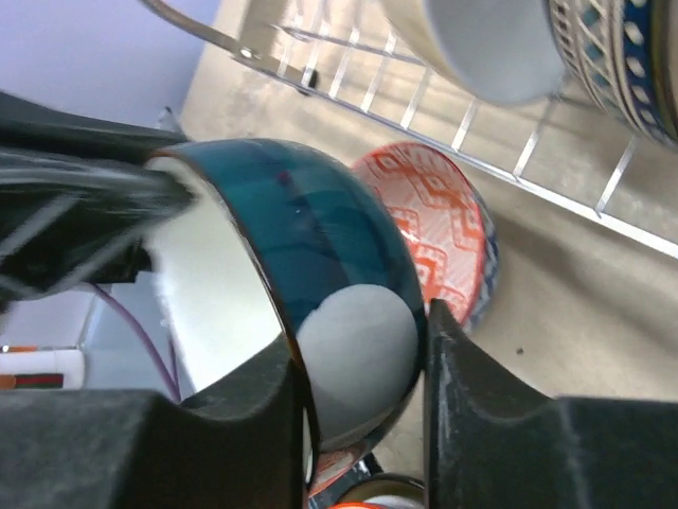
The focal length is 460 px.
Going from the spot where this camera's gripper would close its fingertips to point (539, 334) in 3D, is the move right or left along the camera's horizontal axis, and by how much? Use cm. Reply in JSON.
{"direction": "right", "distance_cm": 8.9}

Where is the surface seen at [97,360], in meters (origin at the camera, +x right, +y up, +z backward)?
(-0.411, -0.181, -0.811)

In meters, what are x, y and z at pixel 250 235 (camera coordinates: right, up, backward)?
(-0.019, 0.004, -0.100)

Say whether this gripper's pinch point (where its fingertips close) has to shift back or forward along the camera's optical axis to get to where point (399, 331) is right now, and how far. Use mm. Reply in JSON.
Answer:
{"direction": "back", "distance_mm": 42}

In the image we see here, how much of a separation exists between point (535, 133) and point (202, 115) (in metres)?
0.472

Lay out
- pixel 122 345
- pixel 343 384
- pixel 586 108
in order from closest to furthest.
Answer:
pixel 343 384 → pixel 586 108 → pixel 122 345

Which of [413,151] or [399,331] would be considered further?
[413,151]

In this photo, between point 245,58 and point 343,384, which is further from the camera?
point 245,58

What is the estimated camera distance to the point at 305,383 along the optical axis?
82mm

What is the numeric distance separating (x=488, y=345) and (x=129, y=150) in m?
0.189

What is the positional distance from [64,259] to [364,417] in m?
0.131

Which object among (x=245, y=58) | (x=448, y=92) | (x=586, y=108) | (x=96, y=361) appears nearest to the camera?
(x=586, y=108)

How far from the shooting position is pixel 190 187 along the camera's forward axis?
0.496 feet

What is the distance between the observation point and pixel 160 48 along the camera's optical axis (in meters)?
0.647

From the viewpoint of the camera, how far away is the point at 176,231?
0.574ft

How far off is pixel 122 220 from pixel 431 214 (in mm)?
164

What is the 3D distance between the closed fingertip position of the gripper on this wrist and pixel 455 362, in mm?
61

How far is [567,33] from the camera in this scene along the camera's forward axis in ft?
0.351

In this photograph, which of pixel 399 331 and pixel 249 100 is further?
pixel 249 100

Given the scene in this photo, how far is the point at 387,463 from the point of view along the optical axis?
0.924 feet

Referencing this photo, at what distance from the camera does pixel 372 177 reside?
25.9 cm

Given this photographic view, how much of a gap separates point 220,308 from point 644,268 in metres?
0.175

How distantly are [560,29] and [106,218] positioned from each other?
14.6 centimetres

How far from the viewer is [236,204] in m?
0.105

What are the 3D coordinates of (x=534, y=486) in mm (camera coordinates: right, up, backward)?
(13, -15, -29)

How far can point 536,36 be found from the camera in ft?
0.545

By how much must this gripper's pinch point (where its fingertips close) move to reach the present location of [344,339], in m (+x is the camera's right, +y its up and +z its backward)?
(-0.008, 0.000, 0.052)
